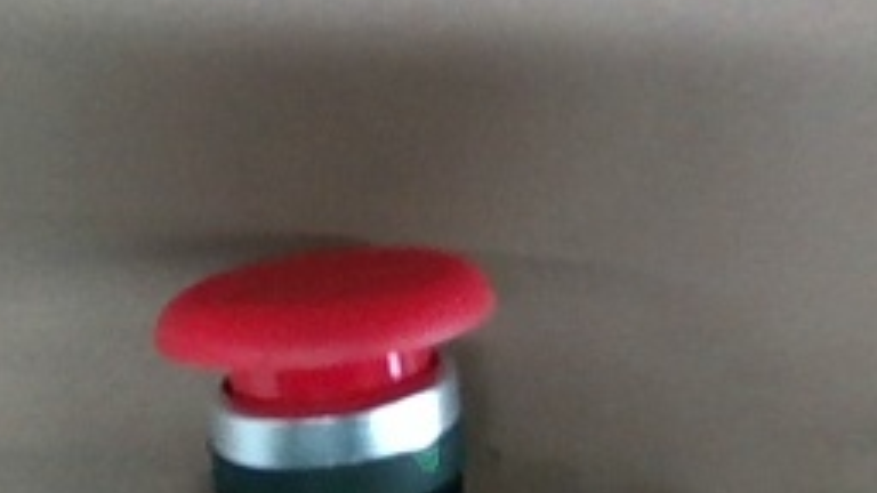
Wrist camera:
The red cap has a depth from the camera of 15.3 cm.
In real life, the red cap is about 4.0 cm long.
